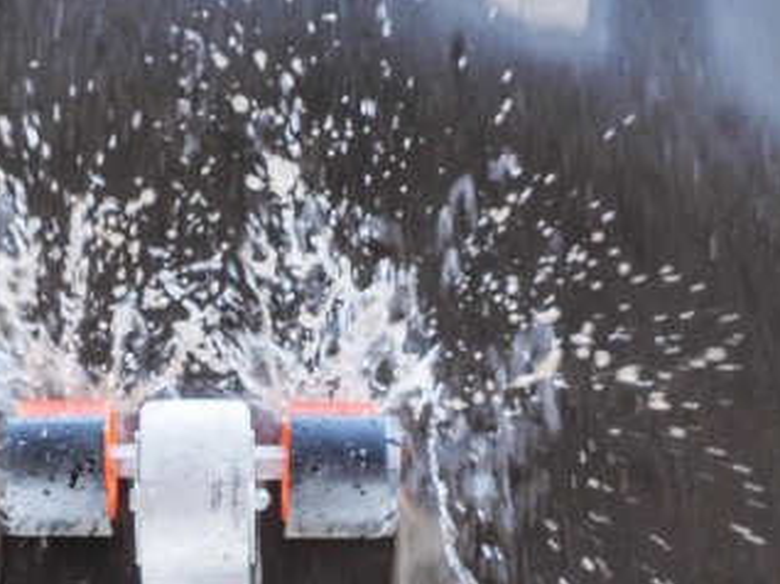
distance camera to the skateboard truck (inches):
36.9
depth at point (418, 168) (inches):
39.6
range point (508, 528) to the skateboard truck at (197, 479) (inches):
7.5
point (668, 548) depth (from camera) (inches):
39.3
sensor-to-point (768, 150) distance (inches):
39.7
depth of point (508, 528) (inches):
39.3
Distance (point (768, 150), point (418, 168)) (inches):
8.1
